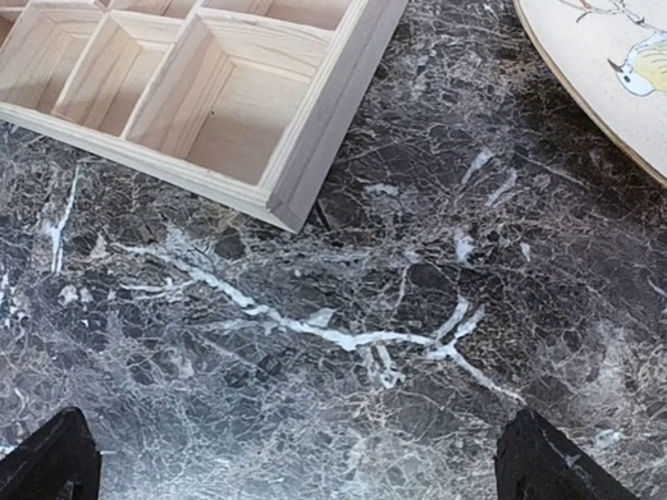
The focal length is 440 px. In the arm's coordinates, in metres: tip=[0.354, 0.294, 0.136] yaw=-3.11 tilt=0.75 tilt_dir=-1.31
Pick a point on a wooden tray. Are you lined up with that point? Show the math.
Wooden tray: at (222, 90)
Spot straight below the gripper: (357, 385)
Error right in the picture ≈ -0.071 m
Error up in the picture ≈ 0.158 m
Picture right, in the arm's axes = (cos(yaw), sin(yaw)) = (cos(-3.11), sin(-3.11)) = (-1.000, -0.032)
Picture up, in the arm's axes = (-sin(yaw), cos(yaw)) = (0.032, -1.000)
Move = error right · picture right + error up · picture up = -0.071 · (-1.000, -0.032) + 0.158 · (0.032, -1.000) = (0.076, -0.156) m
Target = tip + move = (0.354, 0.294) + (0.076, -0.156) = (0.430, 0.138) m
Distance to move = √(0.076² + (-0.156)²) = 0.174 m
Lined up (within 0.02 m)? 0.174 ≥ 0.02, so no
